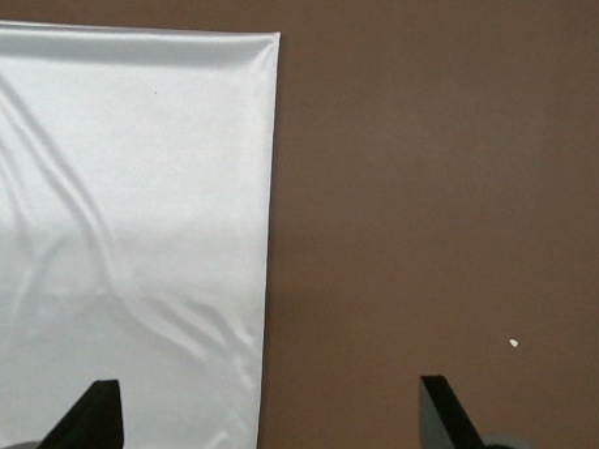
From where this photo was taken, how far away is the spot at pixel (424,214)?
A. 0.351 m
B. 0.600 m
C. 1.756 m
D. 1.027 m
B. 0.600 m
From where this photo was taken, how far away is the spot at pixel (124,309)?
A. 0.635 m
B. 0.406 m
A. 0.635 m
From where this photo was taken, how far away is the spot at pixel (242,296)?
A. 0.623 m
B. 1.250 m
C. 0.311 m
A. 0.623 m
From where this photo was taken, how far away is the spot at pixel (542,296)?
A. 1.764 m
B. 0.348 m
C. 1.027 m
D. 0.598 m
D. 0.598 m
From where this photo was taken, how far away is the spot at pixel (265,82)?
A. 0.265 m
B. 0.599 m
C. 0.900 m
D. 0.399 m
B. 0.599 m
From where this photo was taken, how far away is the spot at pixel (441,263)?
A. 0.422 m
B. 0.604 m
B. 0.604 m
